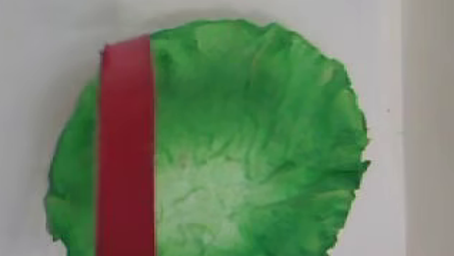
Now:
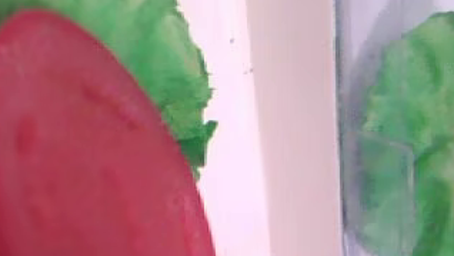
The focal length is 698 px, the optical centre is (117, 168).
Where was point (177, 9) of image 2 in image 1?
[350, 87]
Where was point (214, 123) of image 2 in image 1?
[369, 162]
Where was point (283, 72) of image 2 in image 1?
[425, 135]
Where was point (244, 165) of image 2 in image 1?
[390, 200]
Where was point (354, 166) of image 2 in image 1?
out of view
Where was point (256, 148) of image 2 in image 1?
[400, 188]
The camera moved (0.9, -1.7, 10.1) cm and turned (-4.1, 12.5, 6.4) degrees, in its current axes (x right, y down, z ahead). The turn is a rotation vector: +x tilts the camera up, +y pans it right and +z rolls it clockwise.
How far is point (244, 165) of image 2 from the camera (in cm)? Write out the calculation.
Match in image 1: (390, 200)
Lens distortion: small
Corrected for the turn = (390, 200) rotated by (4.1, -12.5, -6.4) degrees = (225, 129)
Shift in y = 129 - 165 = -36 px
Pixels from centre = 129 - 168 = -39 px
Depth = (focal length × move down - pixels from centre × move ahead) / shift = (698 × (-1.7) - (-39) × 10.1) / (-36) = (-1186.6 - (-393.9)) / (-36) = -792.7 / (-36) = 22.0 cm
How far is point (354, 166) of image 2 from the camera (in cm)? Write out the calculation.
Match in image 1: out of view, so can't triangulate
Depth by eye ≈ 22.9 cm
